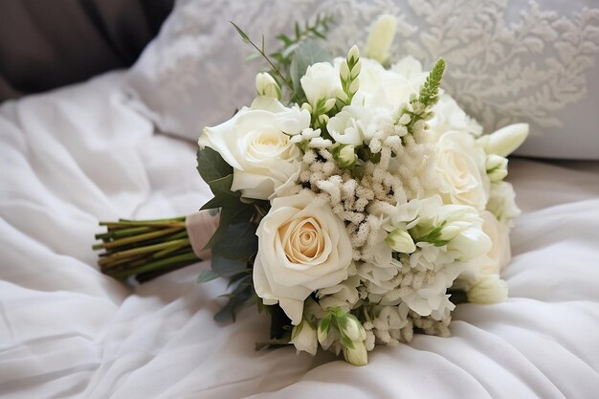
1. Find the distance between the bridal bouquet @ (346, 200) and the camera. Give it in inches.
26.7
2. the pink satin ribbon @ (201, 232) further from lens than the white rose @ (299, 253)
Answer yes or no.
yes
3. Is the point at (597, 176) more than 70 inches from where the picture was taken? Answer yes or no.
no
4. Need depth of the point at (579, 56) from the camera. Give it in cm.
80.4
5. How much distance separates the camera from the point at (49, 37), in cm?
108.0
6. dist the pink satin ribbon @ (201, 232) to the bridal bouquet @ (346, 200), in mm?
193
